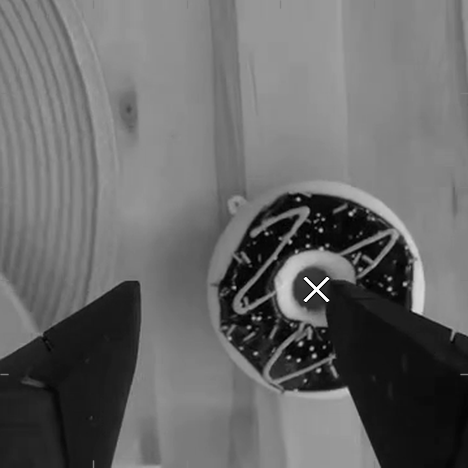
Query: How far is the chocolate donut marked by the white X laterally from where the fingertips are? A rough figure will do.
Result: Close to 3 centimetres right.
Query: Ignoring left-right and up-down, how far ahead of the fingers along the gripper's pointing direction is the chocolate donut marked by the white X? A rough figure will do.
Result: 5 centimetres more.
